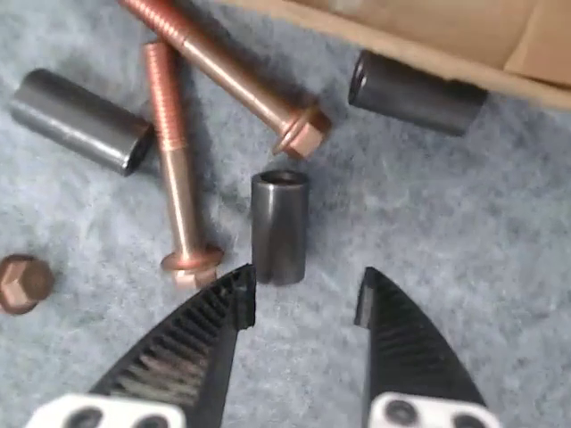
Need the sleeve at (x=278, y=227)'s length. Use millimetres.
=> 37 millimeters.
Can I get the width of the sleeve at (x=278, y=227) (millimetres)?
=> 17 millimeters.
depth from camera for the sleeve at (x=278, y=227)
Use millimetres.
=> 123 millimeters.
